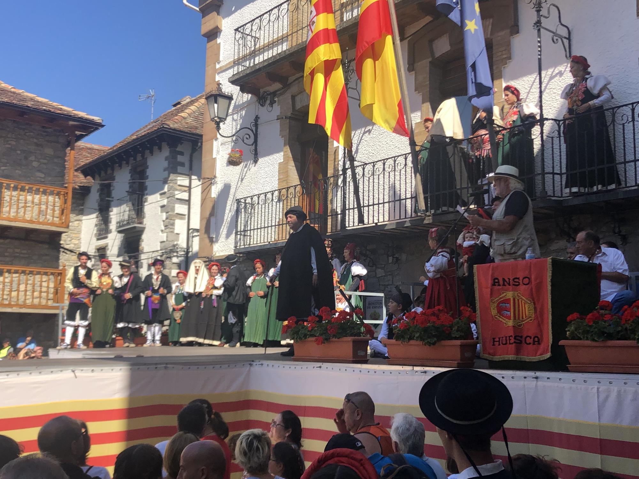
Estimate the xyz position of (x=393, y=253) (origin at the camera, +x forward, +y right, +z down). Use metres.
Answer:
(10.98, 1.27, 0.24)

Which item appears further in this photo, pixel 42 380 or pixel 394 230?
pixel 394 230

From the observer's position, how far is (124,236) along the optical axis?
2162cm

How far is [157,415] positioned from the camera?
5.67m

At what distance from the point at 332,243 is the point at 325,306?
499cm

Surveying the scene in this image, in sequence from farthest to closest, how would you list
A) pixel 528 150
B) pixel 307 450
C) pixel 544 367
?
pixel 528 150, pixel 307 450, pixel 544 367

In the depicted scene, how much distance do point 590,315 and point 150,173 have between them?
60.5ft

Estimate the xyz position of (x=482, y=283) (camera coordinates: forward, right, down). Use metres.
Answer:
(4.77, 1.21, 0.33)

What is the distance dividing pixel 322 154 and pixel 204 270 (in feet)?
11.6

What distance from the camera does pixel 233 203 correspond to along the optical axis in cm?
1473

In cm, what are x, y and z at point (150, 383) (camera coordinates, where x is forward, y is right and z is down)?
(570, -150, 128)

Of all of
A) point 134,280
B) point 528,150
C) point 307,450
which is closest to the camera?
point 307,450

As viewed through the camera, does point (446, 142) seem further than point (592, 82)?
Yes

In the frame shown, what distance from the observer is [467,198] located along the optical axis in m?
9.02

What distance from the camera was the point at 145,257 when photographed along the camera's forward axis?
19906 mm

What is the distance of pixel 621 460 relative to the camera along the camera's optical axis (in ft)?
11.6

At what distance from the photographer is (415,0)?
33.8ft

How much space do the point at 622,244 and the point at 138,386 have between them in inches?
234

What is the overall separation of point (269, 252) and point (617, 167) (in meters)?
7.18

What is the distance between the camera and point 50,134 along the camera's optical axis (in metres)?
20.1

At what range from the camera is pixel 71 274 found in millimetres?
12820

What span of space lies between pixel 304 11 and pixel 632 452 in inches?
470
